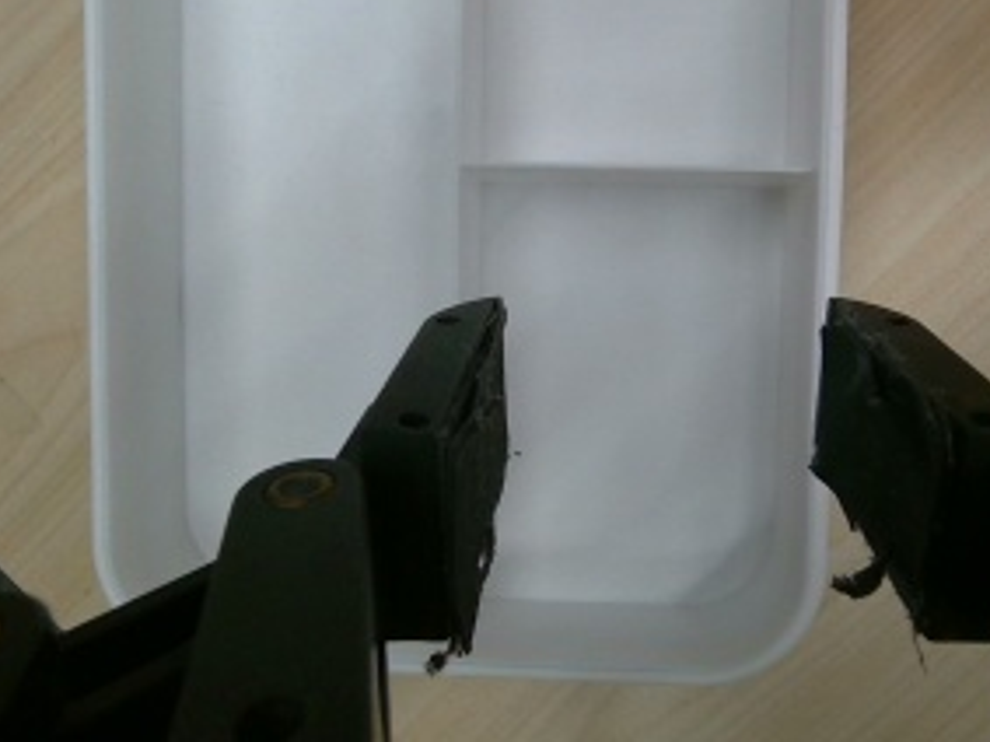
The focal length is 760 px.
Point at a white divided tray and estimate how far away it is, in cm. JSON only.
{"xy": [456, 218], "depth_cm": 18.5}
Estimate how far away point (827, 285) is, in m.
0.15
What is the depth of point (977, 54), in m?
0.18
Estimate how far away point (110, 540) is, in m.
0.17
